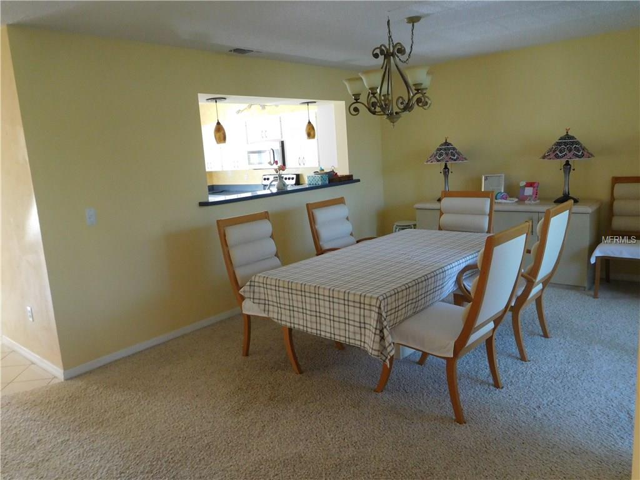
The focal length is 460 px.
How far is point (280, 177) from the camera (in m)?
4.660
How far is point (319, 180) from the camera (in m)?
5.274
